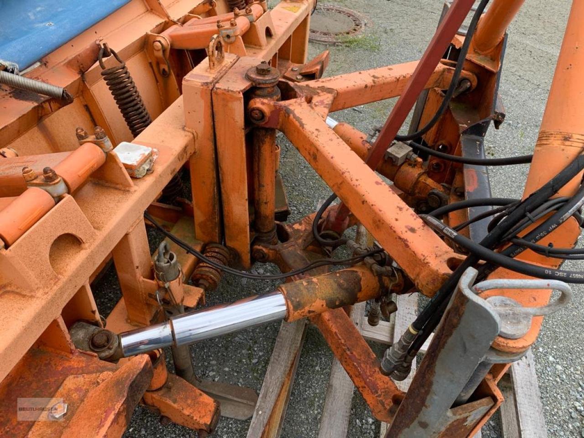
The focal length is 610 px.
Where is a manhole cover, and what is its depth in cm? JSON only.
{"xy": [335, 24], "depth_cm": 465.8}
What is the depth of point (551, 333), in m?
2.361
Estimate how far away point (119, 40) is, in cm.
197.2
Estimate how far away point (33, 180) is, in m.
1.291
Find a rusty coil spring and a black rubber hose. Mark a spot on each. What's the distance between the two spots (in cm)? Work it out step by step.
Rusty coil spring: pixel (124, 93), depth ~ 179.1 cm
Black rubber hose: pixel (258, 276), depth ~ 184.5 cm
Difference across the image ~ 66.9 cm
Depth difference = 184.5 - 179.1 = 5.4 cm
Straight-line distance = sqrt(difference across the image**2 + depth difference**2) = sqrt(66.9**2 + 5.4**2) = 67.1 cm
